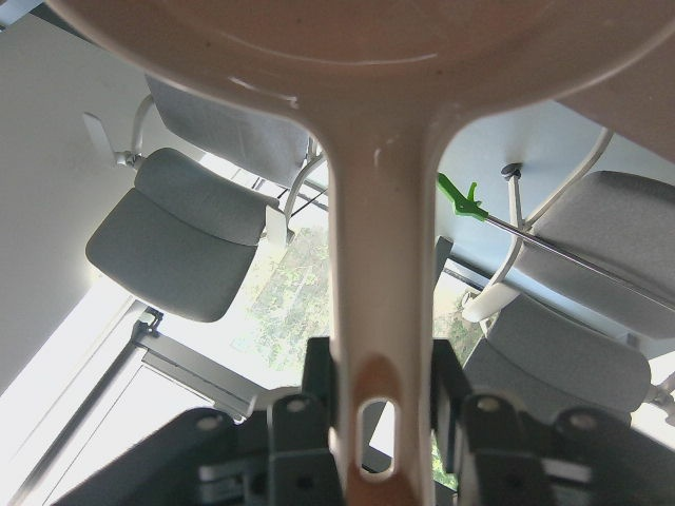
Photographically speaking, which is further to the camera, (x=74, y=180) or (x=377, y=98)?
(x=74, y=180)

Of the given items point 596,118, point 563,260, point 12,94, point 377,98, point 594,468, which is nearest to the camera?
point 594,468

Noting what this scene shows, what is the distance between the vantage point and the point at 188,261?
52.49 inches

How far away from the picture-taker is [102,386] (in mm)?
1709

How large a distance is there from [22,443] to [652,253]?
72.31 inches

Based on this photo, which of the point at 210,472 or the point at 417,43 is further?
the point at 417,43

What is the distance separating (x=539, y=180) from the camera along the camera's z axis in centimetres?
137.0

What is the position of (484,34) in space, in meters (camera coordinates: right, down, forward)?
(0.044, -0.067, 0.150)

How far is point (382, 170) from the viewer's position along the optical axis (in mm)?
129

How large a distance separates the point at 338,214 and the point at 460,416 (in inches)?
2.34

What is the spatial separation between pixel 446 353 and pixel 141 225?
135.0 cm

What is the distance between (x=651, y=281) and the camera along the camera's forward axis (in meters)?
0.99

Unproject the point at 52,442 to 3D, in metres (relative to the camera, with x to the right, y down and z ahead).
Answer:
(-0.941, 0.619, 1.576)

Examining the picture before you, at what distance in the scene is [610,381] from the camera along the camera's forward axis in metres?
1.15

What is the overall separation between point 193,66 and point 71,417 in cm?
181.9

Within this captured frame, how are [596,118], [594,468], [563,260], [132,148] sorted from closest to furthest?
1. [594,468]
2. [596,118]
3. [563,260]
4. [132,148]

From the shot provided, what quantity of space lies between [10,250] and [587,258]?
1542 mm

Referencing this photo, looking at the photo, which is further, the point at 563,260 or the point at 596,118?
the point at 563,260

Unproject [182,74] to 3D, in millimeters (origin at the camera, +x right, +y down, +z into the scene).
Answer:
(-44, -49, 136)

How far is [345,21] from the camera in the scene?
0.15 meters

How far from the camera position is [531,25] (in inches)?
5.77

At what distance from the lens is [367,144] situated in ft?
0.42

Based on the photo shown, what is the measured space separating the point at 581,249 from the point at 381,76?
3.308ft
